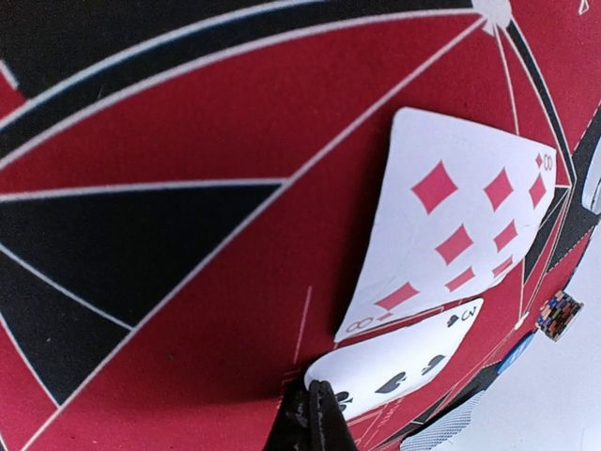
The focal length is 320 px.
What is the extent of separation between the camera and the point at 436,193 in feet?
0.218

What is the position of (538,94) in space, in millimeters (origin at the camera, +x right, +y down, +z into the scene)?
(70, -38, 72)

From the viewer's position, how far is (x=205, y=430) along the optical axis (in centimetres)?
8.5

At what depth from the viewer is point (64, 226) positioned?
0.133 feet

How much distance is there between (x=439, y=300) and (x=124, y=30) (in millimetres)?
105

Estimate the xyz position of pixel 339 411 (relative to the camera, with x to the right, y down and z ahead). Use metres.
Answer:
(0.009, 0.048, 0.072)

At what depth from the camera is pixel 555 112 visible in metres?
0.081

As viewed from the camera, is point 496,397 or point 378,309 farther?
point 496,397

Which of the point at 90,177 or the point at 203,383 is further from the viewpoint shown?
the point at 203,383

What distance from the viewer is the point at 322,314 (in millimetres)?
76

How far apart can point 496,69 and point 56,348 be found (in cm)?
11.7

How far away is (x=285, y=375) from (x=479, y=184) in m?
0.073

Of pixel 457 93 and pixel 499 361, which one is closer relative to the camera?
pixel 457 93

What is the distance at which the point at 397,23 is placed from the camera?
4.7 centimetres

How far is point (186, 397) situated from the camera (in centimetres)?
7.3

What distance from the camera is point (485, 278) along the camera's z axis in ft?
0.326

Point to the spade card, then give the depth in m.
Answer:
(404, 366), 0.112 m

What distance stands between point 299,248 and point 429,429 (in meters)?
0.258
